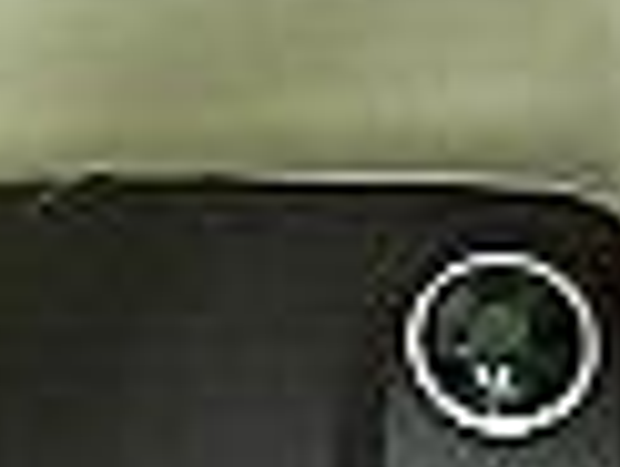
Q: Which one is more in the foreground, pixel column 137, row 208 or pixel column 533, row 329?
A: pixel column 533, row 329
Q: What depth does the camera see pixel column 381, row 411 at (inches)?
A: 11.2
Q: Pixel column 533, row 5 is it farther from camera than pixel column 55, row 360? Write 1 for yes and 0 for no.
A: 1
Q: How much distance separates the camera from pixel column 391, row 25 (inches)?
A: 24.1
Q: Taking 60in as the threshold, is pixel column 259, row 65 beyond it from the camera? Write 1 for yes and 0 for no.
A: 0
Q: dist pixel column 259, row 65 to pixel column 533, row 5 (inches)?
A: 7.2
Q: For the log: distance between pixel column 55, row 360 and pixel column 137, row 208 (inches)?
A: 2.4
